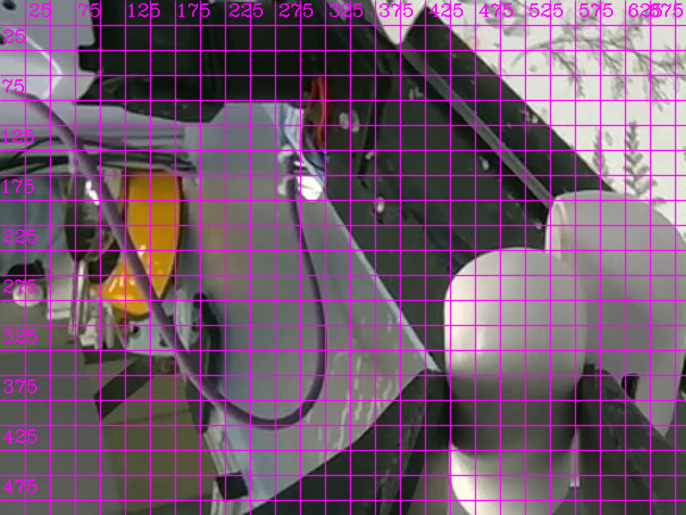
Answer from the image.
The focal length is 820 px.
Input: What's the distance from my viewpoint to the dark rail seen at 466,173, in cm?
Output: About 40.3 cm
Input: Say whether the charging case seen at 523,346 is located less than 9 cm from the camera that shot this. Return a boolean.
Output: False
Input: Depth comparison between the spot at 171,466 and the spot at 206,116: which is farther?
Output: The spot at 171,466
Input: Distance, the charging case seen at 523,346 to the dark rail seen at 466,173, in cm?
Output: About 28.6 cm
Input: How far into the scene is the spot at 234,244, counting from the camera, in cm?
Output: About 79.1 cm
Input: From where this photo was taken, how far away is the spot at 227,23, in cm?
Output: About 51.5 cm
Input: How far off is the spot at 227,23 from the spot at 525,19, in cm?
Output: About 22.0 cm
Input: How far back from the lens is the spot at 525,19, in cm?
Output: About 35.3 cm
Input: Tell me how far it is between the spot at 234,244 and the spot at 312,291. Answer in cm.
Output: About 21.7 cm
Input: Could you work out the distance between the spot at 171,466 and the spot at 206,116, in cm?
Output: About 229.5 cm
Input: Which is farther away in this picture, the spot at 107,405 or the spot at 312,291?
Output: The spot at 107,405
